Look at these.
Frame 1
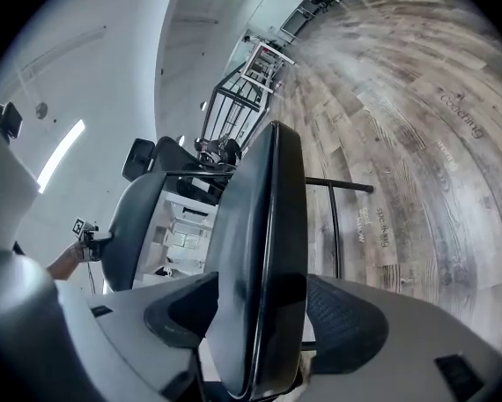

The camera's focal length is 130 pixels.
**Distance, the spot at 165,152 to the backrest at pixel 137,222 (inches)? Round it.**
30

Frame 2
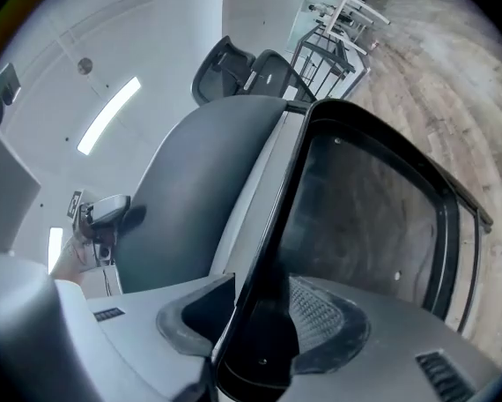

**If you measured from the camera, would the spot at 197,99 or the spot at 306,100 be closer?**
spot at 197,99

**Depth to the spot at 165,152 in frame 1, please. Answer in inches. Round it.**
37

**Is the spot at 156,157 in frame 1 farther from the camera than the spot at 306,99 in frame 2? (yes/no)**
yes

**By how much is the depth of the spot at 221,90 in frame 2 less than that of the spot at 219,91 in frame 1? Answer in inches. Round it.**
62

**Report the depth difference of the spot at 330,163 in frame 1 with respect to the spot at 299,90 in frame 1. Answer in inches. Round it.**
-24

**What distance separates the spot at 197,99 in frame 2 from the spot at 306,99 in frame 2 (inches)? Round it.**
20

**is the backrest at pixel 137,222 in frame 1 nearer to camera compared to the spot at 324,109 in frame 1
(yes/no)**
yes

